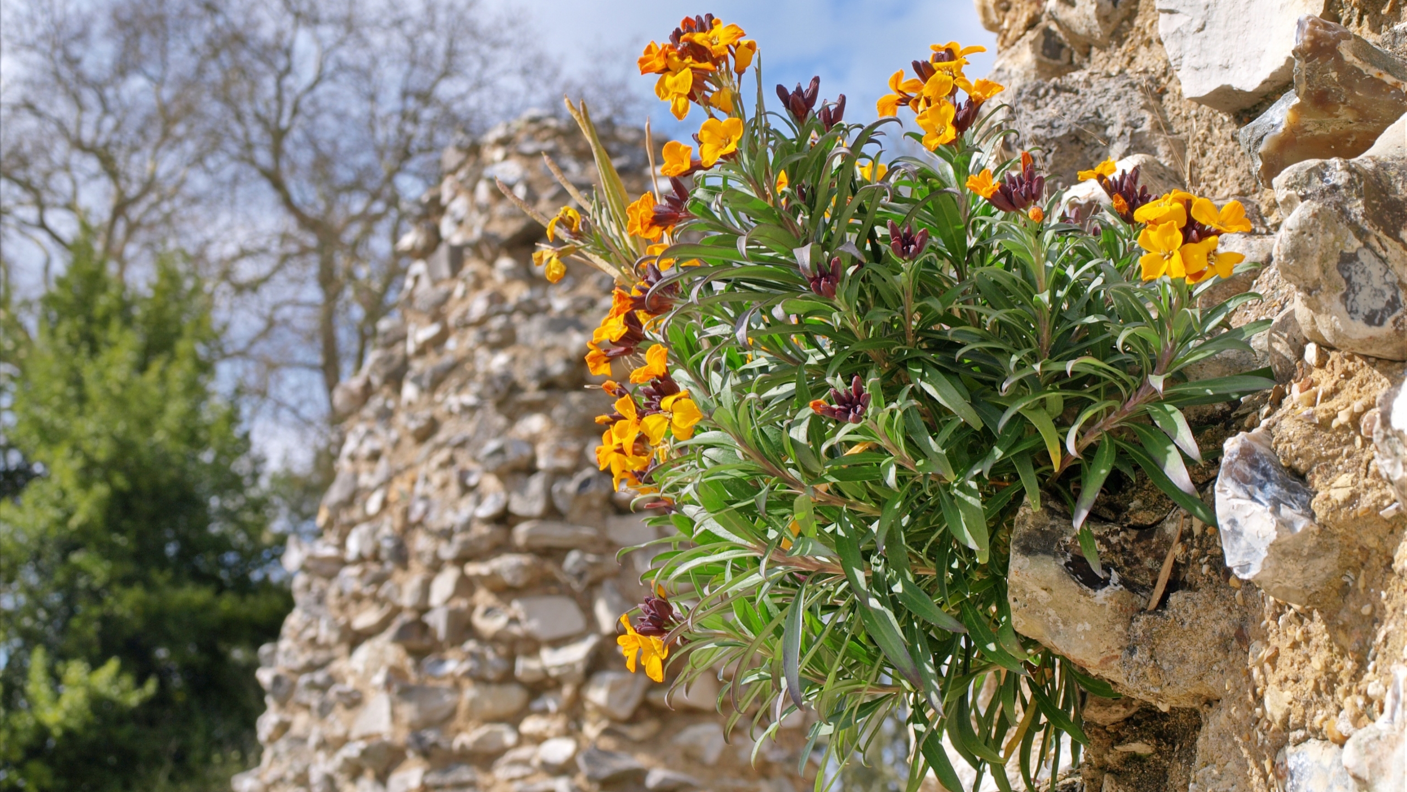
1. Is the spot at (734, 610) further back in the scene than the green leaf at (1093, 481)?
Yep
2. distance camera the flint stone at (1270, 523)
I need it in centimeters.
Around 62.3 centimeters.
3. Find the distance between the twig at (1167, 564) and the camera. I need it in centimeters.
I'd estimate 69.9 centimeters.
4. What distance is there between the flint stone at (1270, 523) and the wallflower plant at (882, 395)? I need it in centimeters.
Straight line: 19.9 centimeters.
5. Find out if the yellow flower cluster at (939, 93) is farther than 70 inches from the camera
Nope
